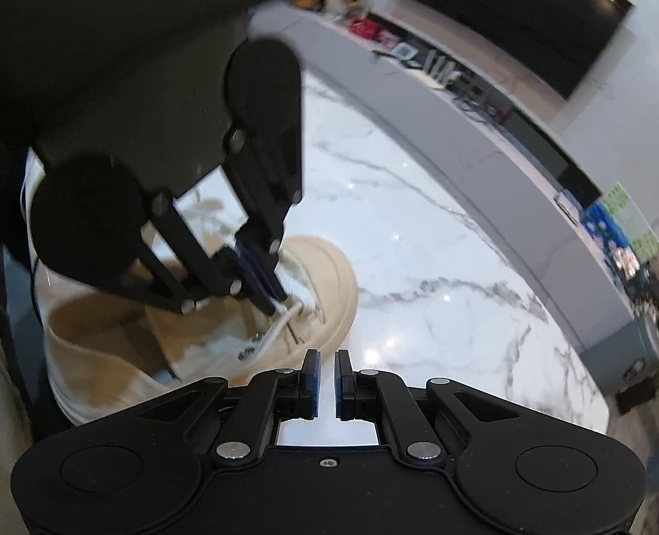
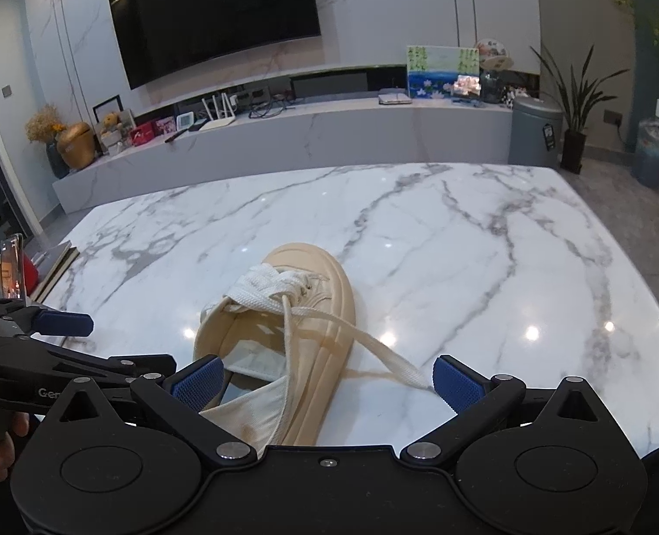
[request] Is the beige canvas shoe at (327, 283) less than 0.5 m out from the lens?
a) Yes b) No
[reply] a
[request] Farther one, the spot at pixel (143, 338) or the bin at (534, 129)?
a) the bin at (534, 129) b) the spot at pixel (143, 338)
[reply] a
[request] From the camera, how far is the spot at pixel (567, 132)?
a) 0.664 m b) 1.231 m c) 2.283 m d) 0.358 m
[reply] b
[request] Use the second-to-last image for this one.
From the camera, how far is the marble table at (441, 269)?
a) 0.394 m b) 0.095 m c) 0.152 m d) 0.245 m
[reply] a
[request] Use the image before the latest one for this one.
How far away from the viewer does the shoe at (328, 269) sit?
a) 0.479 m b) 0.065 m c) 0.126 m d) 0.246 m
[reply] d
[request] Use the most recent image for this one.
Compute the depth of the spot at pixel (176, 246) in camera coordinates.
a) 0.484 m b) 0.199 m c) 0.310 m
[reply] a
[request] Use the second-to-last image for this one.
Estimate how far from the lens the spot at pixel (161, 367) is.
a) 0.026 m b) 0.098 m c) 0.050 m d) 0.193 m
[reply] d
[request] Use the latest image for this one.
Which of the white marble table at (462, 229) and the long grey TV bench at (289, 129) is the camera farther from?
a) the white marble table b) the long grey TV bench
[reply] b
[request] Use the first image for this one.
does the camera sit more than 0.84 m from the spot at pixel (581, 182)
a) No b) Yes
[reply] b
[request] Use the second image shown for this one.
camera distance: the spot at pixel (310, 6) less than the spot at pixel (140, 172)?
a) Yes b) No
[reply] a
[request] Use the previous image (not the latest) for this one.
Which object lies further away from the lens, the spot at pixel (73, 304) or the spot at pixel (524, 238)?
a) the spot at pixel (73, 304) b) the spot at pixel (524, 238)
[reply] b
